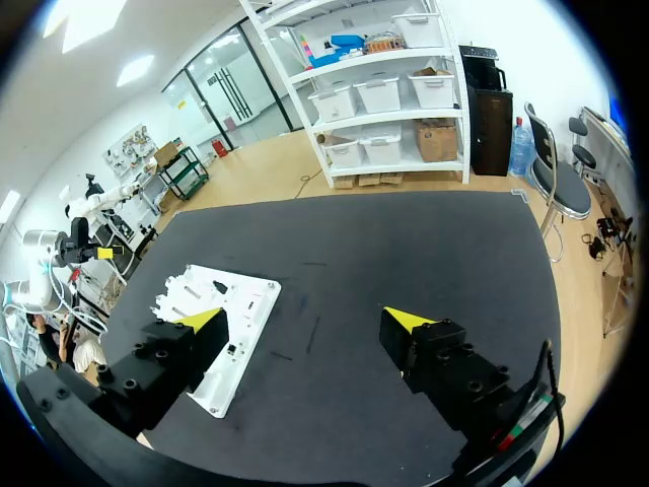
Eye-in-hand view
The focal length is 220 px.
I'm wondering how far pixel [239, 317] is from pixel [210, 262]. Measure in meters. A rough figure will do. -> The distance is about 0.21 m.
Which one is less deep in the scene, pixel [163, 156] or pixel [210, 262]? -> The closer one is pixel [210, 262].
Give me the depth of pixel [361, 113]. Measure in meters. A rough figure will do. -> Maybe 1.24 m.
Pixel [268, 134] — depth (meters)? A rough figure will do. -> About 3.27 m from the camera.
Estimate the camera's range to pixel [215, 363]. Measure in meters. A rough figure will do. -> I'd estimate 0.28 m.
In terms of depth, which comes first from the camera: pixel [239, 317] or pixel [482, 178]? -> Closer: pixel [239, 317]
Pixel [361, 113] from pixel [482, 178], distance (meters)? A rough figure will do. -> About 0.99 m.
